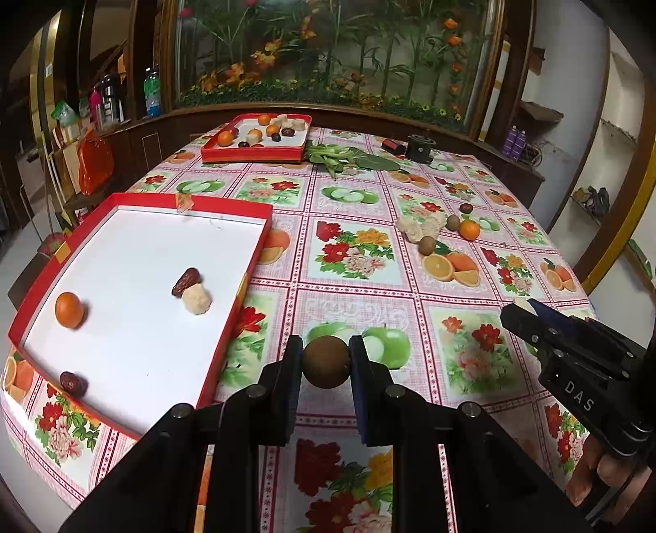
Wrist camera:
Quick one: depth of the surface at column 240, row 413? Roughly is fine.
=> 7 centimetres.
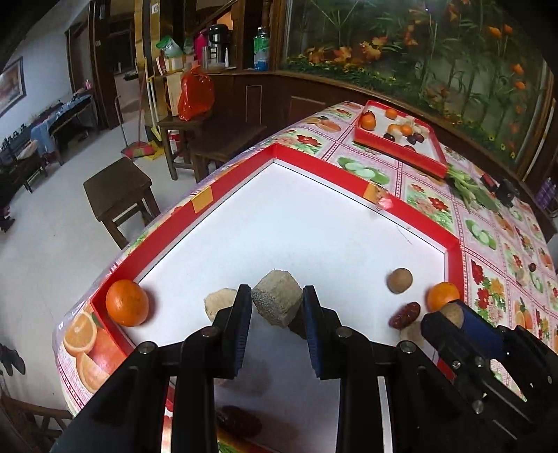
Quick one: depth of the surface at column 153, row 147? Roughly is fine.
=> 169 centimetres.
